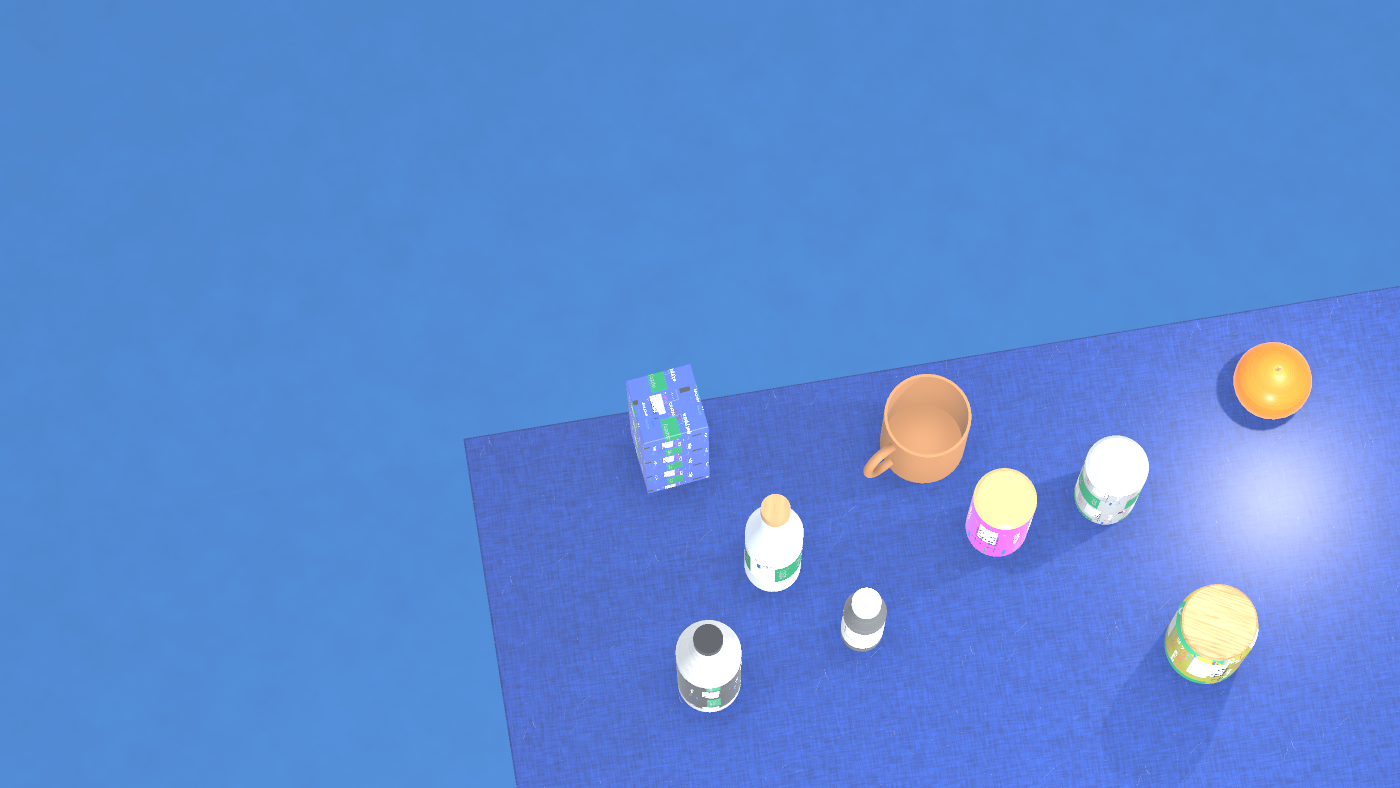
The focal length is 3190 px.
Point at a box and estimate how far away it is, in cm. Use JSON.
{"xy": [668, 428], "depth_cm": 325.2}
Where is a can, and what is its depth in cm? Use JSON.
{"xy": [1111, 479], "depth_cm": 330.5}
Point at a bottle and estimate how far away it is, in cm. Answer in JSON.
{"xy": [863, 620], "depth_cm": 327.2}
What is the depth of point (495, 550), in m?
3.41
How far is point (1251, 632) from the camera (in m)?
3.26
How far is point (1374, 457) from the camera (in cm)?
343.6
